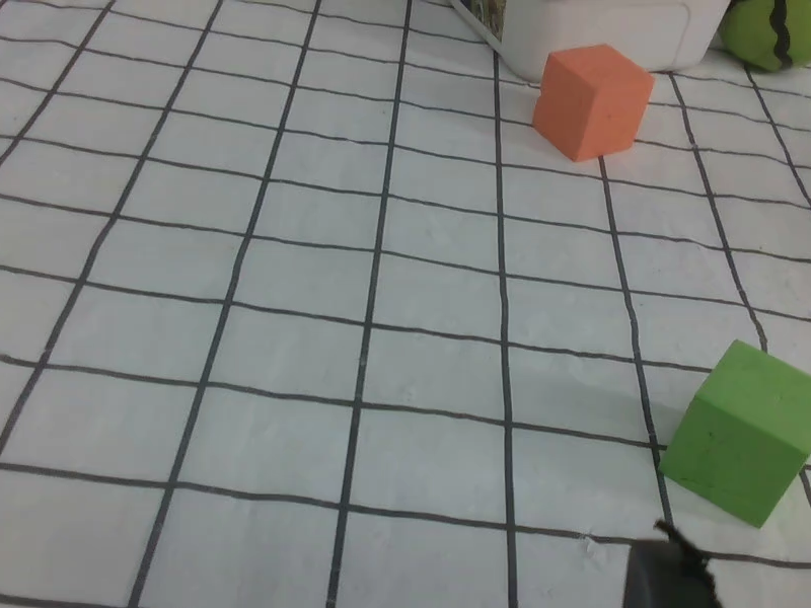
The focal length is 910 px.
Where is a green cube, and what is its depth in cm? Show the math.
Position in the image: (762, 406)
Endpoints: (708, 499), (787, 365)
Span in pixels = √((787 − 708)² + (499 − 365)²) = 156 px
Actual span ≈ 4.8 cm
Depth = focal length × actual span / span in pixels = 910 × 4.8 / 156 = 28.0 cm
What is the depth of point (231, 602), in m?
0.240
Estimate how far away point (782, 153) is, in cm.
47.6
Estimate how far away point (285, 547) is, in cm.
25.5
